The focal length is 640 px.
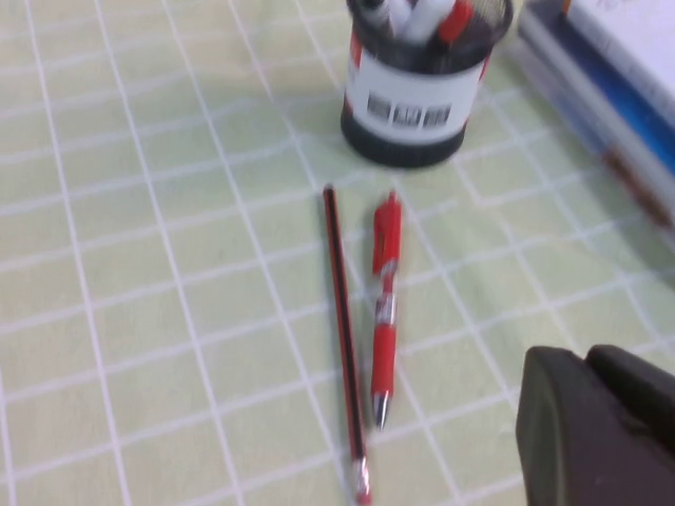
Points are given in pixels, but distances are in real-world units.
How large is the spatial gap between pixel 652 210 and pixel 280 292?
234 mm

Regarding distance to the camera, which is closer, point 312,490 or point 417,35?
point 312,490

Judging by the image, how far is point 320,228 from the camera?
0.380 metres

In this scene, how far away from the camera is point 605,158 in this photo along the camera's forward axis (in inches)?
16.42

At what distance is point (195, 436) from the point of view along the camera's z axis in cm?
31.1

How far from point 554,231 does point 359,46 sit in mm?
159

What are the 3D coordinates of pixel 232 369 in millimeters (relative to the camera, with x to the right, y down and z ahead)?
(-51, 56, 330)

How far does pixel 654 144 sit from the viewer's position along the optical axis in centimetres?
38.0

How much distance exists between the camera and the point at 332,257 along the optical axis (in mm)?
364

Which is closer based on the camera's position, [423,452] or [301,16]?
[423,452]

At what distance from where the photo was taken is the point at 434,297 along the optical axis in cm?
35.8

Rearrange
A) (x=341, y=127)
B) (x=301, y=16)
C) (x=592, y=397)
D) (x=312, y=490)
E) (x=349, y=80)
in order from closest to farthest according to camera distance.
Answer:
(x=592, y=397)
(x=312, y=490)
(x=349, y=80)
(x=341, y=127)
(x=301, y=16)

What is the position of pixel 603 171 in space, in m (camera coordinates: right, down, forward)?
(0.175, -0.058, 0.413)

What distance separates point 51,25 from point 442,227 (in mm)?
319

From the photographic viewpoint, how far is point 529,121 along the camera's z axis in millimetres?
434

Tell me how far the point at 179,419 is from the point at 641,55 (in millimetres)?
341

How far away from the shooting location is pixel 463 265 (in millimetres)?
371

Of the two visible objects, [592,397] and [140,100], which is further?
[140,100]

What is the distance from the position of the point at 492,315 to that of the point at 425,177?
10.2cm

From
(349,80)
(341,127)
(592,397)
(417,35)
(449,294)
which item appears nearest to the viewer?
(592,397)

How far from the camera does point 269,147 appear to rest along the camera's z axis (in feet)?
1.354

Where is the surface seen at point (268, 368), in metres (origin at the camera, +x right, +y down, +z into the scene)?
(-0.033, 0.056, 0.331)

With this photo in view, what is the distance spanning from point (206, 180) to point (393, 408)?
180 millimetres
